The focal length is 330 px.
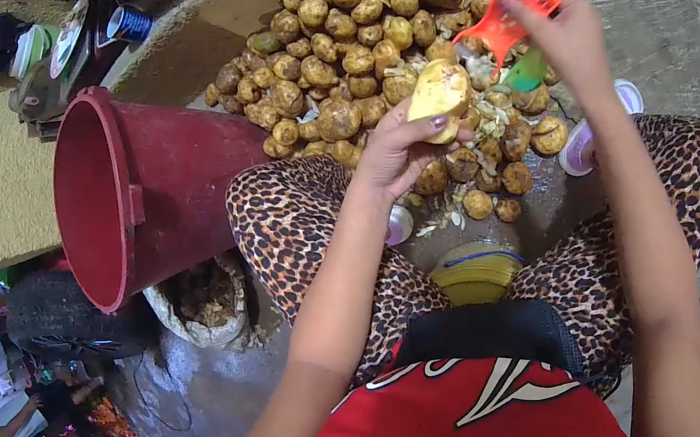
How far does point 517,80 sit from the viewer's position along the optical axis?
599mm

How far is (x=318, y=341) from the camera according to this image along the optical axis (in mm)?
331

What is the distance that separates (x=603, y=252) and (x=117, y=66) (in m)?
1.052

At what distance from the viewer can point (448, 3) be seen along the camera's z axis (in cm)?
53.2

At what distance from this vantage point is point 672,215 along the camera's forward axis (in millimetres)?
172

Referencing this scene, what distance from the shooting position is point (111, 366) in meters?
1.437

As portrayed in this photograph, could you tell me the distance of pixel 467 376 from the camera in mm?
230

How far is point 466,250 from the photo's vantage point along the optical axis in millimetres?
752

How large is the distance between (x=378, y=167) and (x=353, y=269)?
106mm

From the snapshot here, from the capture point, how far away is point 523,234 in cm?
69.3

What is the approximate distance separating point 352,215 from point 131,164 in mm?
387

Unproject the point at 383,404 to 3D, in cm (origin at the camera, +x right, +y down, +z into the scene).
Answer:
(2.5, 14.5, 23.0)

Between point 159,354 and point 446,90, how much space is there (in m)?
1.630

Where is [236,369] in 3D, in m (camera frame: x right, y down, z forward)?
(-0.443, 0.573, 1.124)

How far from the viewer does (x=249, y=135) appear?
76.2cm

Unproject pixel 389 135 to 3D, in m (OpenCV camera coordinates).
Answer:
(0.037, -0.079, 0.306)
